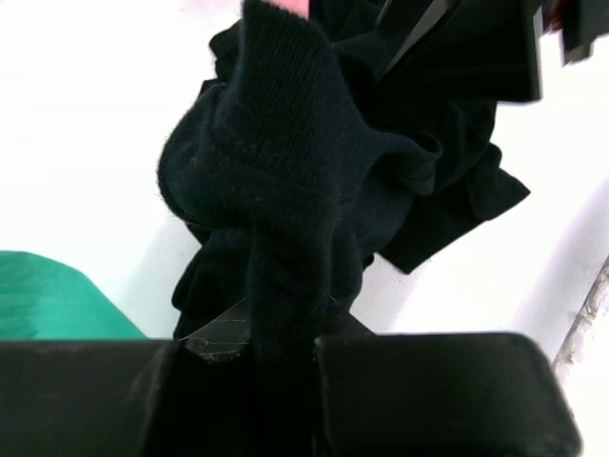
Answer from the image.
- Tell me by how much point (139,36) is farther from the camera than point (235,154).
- 33.2 cm
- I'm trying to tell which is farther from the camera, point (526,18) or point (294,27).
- point (526,18)
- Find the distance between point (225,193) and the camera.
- 7.8 cm
